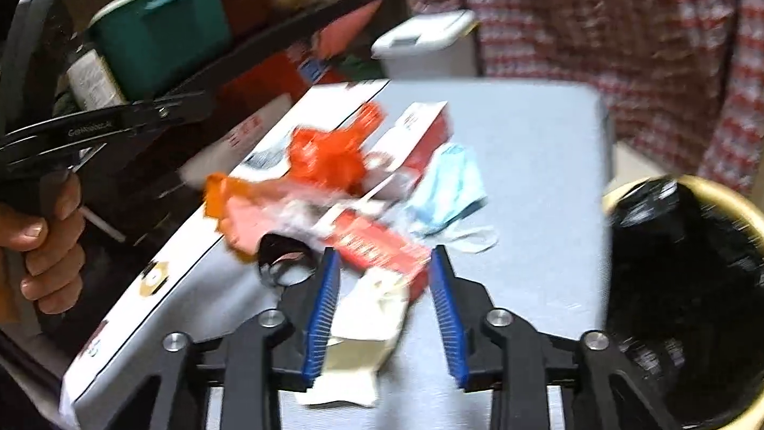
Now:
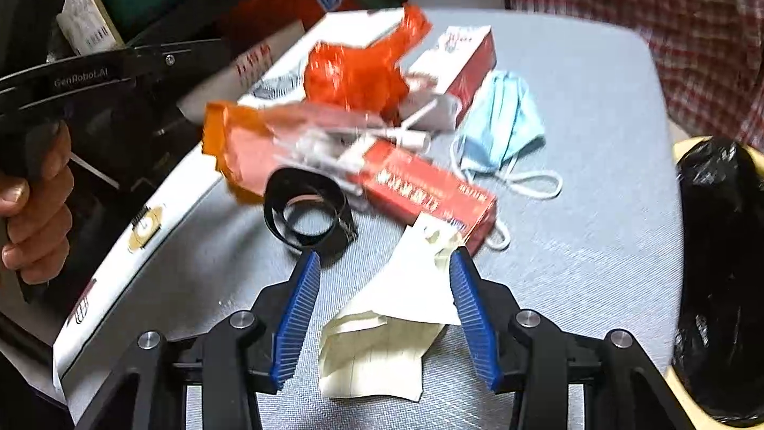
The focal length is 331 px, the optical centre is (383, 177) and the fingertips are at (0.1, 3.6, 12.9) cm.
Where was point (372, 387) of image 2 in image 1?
[331, 395]
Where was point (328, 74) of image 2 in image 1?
[305, 156]
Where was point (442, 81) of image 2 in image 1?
[397, 159]
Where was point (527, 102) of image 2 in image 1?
[471, 169]
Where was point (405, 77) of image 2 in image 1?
[365, 158]
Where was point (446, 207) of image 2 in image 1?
[394, 261]
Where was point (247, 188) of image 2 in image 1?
[242, 248]
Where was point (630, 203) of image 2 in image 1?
[558, 250]
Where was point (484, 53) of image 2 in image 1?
[436, 128]
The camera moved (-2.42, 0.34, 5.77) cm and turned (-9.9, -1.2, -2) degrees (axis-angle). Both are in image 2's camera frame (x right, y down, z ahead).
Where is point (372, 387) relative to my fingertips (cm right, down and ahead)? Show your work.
In image 1: (331, 395)
Lens distortion: too large to triangulate
Depth ≈ 13.4 cm
Right of the camera ≈ -0.5 cm
Down from the camera ≈ 10.0 cm
From the fingertips = (right, down, depth) - fingertips = (-0.5, 10.0, 13.4) - (0.1, 3.6, 12.9) = (-0.6, 6.4, 0.5) cm
Between the fingers? no
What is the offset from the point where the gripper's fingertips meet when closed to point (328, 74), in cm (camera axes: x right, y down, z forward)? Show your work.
In image 1: (305, 156)
Lens distortion: too large to triangulate
Depth ≈ 25.4 cm
Right of the camera ≈ -4.4 cm
Down from the camera ≈ -8.3 cm
From the fingertips = (right, down, depth) - fingertips = (-4.4, -8.3, 25.4) - (0.1, 3.6, 12.9) = (-4.5, -11.9, 12.5) cm
Between the fingers? no
